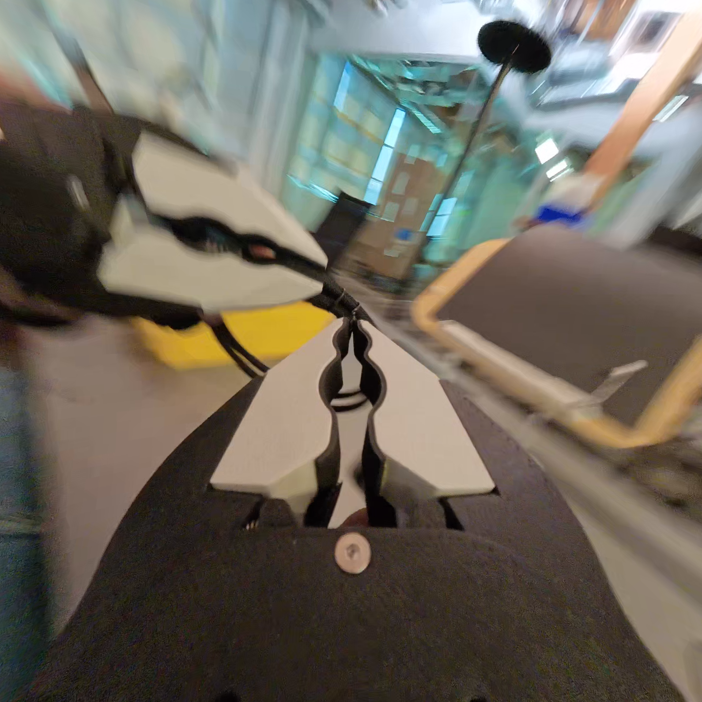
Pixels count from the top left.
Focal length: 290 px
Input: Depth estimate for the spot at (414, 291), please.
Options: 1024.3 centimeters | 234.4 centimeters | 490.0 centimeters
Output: 490.0 centimeters
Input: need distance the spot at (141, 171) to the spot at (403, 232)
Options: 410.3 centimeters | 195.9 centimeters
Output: 410.3 centimeters
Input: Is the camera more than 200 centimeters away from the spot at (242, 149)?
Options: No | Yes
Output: Yes
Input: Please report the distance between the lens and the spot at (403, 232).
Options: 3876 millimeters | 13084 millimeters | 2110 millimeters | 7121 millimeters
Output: 3876 millimeters
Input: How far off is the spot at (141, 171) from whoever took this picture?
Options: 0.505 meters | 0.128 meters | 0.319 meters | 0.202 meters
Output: 0.128 meters
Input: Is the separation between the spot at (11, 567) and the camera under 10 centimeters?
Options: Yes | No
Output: No
